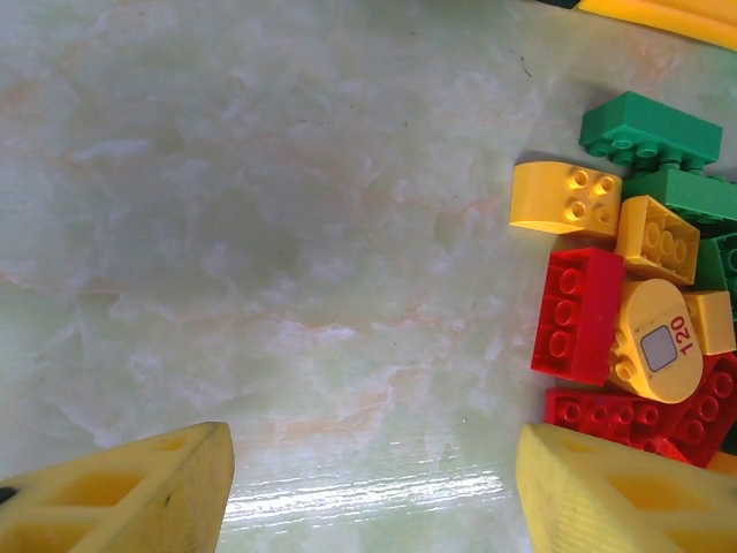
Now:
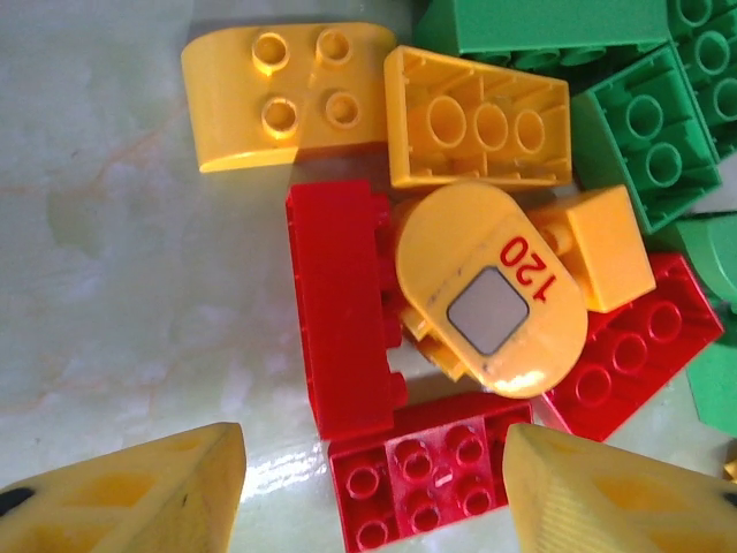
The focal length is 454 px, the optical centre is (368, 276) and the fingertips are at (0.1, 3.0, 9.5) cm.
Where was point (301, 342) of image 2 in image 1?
[535, 332]
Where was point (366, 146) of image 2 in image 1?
[607, 236]
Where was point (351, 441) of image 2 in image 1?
[570, 389]
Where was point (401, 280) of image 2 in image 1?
[625, 315]
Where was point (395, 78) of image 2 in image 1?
[640, 209]
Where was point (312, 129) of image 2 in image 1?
[591, 221]
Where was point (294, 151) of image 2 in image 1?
[577, 229]
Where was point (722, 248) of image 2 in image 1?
out of view
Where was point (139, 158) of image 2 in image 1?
[483, 208]
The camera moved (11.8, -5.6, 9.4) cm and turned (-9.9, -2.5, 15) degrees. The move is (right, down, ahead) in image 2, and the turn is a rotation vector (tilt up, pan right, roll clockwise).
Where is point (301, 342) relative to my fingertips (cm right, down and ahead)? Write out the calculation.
In image 1: (535, 332)
Lens distortion: small
Corrected for the turn = (535, 332) rotated by (9.9, 2.5, -15) degrees = (557, 206)
Shift in x = 557 - 301 = 256 px
Pixels from centre = 557 - 368 = 189 px
Depth = (focal length × move right - pixels from centre × move ahead) / shift = (454 × 11.8 - 189 × 9.4) / 256 = (5357.2 - 1776.6) / 256 = 3580.6 / 256 = 14.0 cm
Right of the camera = (x - centre x) × depth / focal length = (301 - 368) × 14.0 / 454 = -2.1 cm
Down from the camera = (y - centre y) × depth / focal length = (342 - 276) × 14.0 / 454 = 2.0 cm
Offset = (right, down, depth) - fingertips = (-2.1, 2.0, 14.0) - (0.1, 3.0, 9.5) = (-2.2, -1.0, 4.5) cm
If I closed now, would that point be between the fingertips? no
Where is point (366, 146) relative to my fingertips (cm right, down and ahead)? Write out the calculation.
In image 1: (607, 236)
Lens distortion: small
Corrected for the turn = (607, 236) rotated by (9.9, 2.5, -15) degrees = (613, 85)
Shift in x = 613 - 366 = 247 px
Pixels from centre = 613 - 368 = 245 px
Depth = (focal length × move right - pixels from centre × move ahead) / shift = (454 × 11.8 - 245 × 9.4) / 247 = (5357.2 - 2303) / 247 = 3054.2 / 247 = 12.4 cm
Right of the camera = (x - centre x) × depth / focal length = (366 - 368) × 12.4 / 454 = -0.1 cm
Down from the camera = (y - centre y) × depth / focal length = (146 - 276) × 12.4 / 454 = -3.6 cm
Offset = (right, down, depth) - fingertips = (-0.1, -3.6, 12.4) - (0.1, 3.0, 9.5) = (-0.2, -6.6, 2.9) cm
If I closed now, would that point be between the fingertips? no
